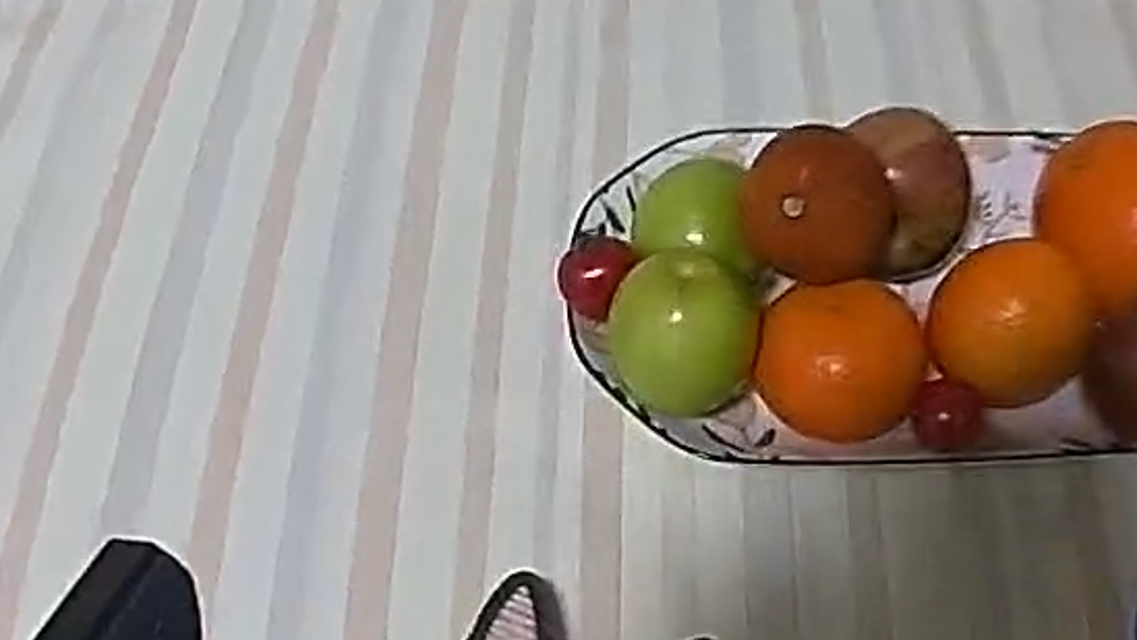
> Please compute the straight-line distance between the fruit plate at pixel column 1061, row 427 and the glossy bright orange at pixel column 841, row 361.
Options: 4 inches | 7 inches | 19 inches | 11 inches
4 inches
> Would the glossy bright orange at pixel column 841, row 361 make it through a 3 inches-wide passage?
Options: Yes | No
Yes
